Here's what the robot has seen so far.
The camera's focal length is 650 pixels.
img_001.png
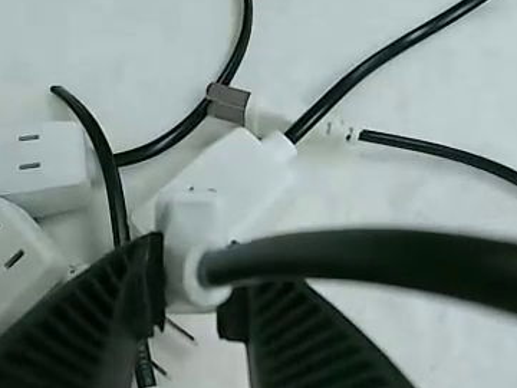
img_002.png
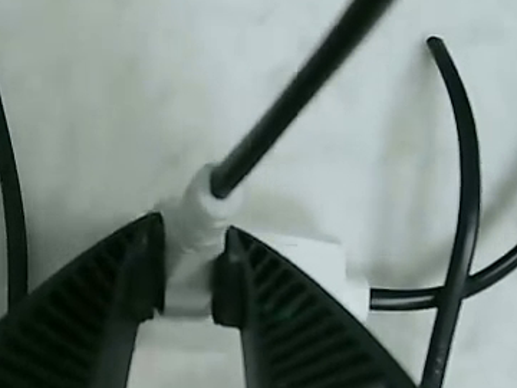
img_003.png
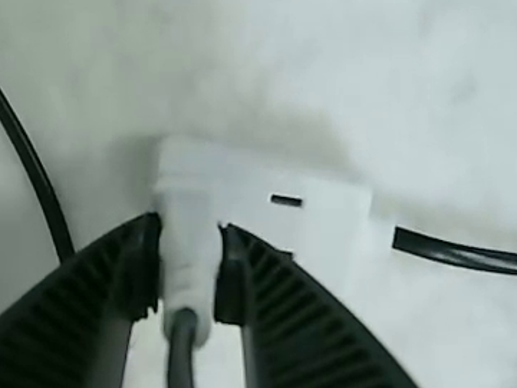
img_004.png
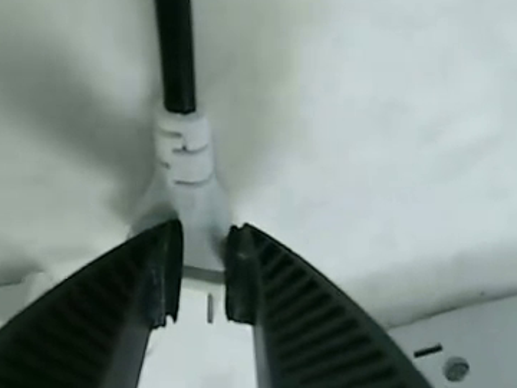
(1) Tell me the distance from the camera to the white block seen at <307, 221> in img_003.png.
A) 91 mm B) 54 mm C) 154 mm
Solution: C
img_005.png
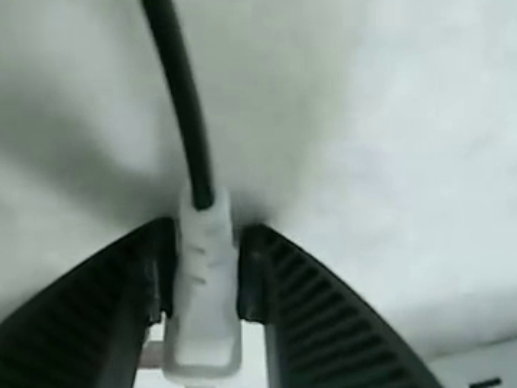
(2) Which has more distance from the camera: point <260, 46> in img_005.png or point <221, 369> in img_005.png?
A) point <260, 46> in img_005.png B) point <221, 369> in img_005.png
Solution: B
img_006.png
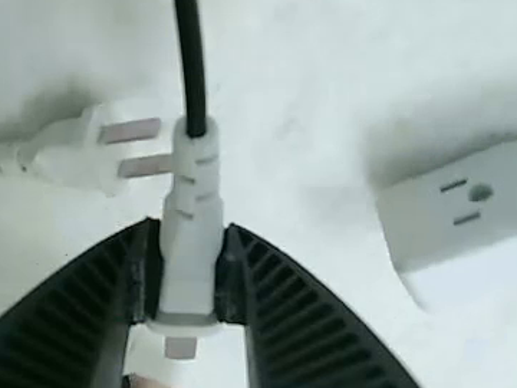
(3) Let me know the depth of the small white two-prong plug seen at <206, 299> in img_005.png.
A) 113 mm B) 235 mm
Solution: A
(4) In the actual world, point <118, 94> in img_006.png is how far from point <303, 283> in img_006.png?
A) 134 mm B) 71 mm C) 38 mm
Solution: B
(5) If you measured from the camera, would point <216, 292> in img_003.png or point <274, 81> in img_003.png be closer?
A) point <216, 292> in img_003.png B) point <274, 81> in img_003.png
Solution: A
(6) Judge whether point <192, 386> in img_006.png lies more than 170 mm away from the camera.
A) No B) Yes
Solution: B
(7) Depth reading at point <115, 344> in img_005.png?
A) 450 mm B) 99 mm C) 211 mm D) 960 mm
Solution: B
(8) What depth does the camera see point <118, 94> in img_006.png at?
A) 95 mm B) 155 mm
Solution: B
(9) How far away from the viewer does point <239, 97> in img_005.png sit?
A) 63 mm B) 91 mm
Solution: B
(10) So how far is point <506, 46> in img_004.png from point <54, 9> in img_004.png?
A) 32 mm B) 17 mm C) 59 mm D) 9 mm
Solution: C
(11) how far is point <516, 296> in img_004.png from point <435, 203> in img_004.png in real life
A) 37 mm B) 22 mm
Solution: A
